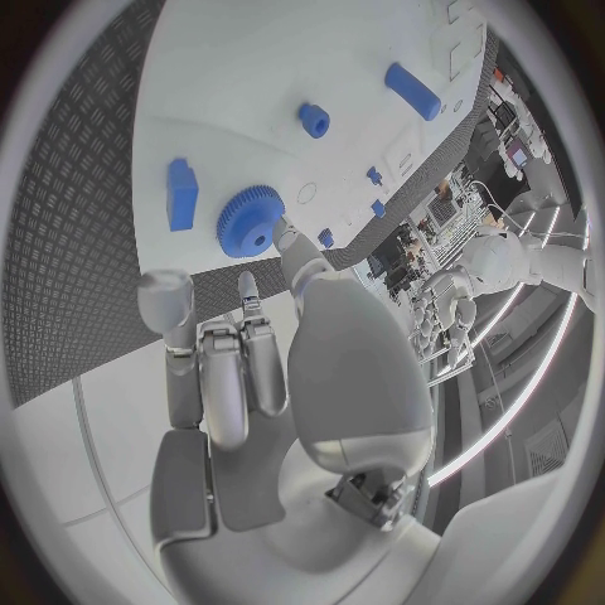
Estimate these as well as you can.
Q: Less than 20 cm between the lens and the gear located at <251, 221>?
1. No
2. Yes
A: 2.
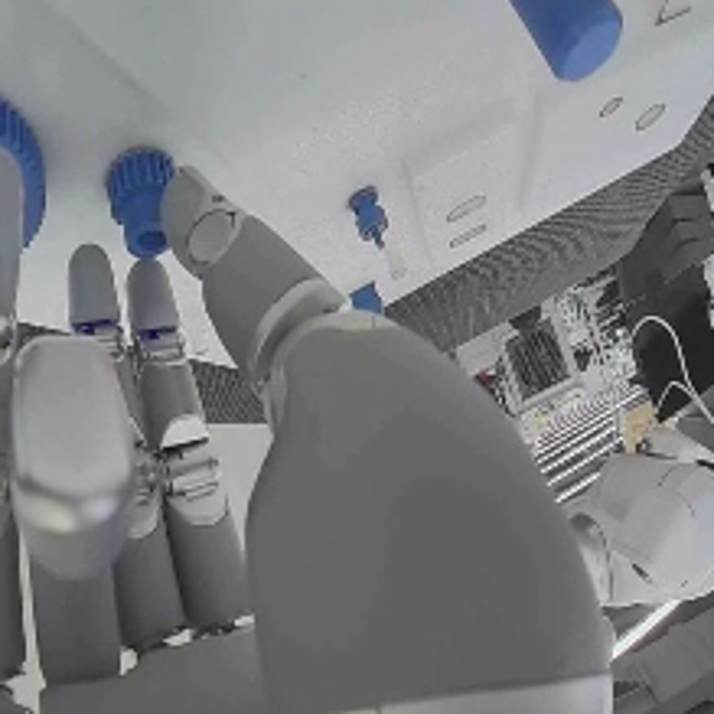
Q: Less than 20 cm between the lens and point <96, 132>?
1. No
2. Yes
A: 2.
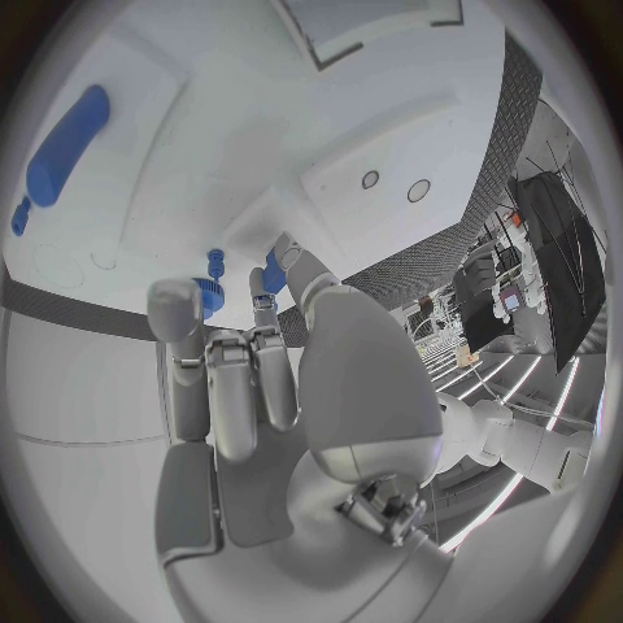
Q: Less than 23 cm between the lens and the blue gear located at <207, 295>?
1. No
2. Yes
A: 2.
